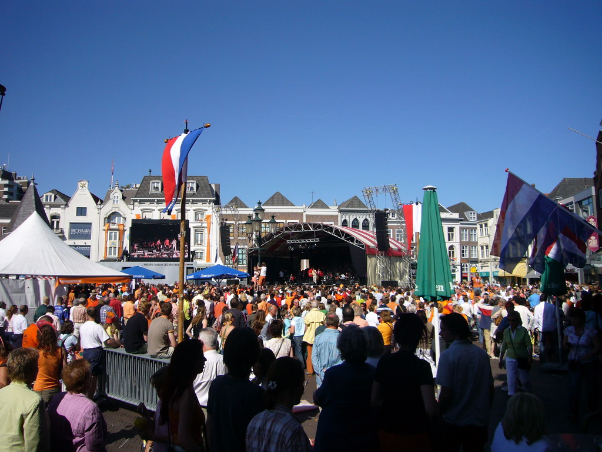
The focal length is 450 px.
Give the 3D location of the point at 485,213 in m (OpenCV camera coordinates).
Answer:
(25.73, -1.68, 63.38)

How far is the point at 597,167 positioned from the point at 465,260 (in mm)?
30618

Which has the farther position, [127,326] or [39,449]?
[127,326]

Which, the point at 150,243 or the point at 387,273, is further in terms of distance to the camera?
the point at 150,243

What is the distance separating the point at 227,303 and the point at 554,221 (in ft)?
30.0

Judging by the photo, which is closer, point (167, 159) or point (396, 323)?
point (396, 323)

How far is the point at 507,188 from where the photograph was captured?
26.5 feet

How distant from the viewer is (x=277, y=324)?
665cm

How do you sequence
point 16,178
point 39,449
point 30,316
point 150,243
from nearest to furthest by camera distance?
point 39,449
point 30,316
point 150,243
point 16,178

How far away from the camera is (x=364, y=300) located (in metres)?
14.5

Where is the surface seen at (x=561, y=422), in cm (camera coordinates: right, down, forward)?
(367, 277, 639)

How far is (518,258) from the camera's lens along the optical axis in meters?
7.85

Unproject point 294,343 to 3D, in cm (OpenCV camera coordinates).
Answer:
(-15, 253, 980)

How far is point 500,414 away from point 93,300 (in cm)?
1148

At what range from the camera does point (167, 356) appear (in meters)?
6.57

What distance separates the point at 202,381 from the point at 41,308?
7007mm

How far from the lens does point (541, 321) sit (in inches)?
419

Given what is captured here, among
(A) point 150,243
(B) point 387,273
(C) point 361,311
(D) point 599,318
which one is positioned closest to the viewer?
(D) point 599,318

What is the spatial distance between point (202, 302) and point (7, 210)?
56.9 m

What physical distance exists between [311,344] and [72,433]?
616 centimetres

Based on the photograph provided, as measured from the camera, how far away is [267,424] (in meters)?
2.56

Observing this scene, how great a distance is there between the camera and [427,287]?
290 inches

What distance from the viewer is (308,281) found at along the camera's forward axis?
41094 mm
